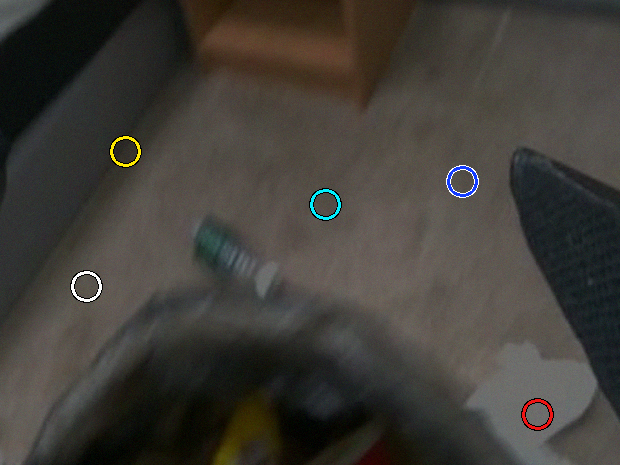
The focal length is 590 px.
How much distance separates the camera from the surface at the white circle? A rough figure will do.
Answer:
about 101 centimetres
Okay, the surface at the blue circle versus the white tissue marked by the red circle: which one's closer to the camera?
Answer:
the white tissue marked by the red circle
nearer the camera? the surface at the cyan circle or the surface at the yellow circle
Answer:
the surface at the cyan circle
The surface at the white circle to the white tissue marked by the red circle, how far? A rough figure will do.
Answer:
about 71 centimetres
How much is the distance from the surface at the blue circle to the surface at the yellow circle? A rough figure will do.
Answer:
about 66 centimetres
